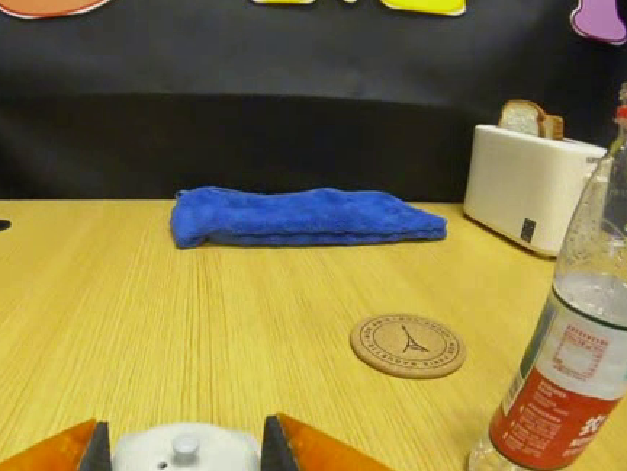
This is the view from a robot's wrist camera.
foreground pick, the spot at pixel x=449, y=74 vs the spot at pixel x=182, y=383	The spot at pixel x=182, y=383
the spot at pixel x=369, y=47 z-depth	0.648 m
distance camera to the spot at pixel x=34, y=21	0.566 m
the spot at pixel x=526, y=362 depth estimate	0.184 m
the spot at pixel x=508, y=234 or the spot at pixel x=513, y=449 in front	The spot at pixel x=513, y=449
